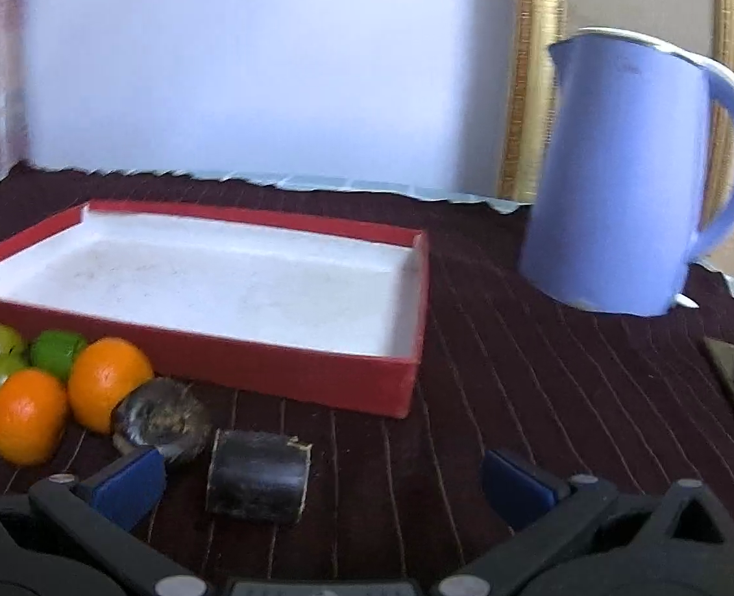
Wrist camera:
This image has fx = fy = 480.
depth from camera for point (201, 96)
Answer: ~0.951 meters
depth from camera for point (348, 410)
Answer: ~0.229 meters
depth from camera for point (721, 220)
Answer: ~0.335 meters
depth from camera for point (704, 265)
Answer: ~0.505 meters
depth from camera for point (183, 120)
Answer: ~0.982 meters
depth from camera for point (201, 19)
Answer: ~0.876 meters
